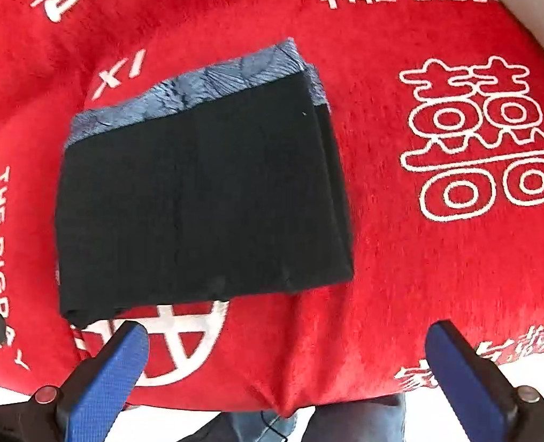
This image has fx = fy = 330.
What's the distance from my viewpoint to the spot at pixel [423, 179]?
The spot at pixel [423, 179] sits about 27.3 cm away.
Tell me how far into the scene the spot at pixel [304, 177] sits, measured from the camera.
Maybe 22.7 cm.
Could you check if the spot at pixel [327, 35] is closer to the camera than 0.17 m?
no
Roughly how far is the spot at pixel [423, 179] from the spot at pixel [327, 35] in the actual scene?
About 19.5 cm apart.
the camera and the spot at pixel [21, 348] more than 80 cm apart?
no
